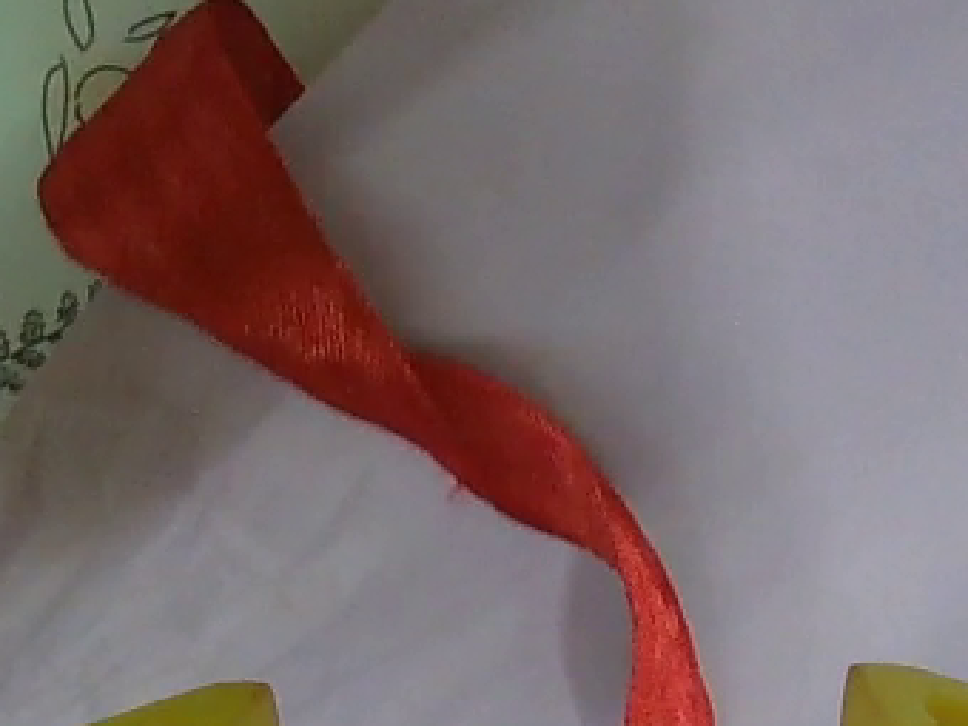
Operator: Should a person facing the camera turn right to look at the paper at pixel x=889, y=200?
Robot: no
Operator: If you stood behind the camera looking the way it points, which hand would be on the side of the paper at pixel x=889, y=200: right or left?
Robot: right
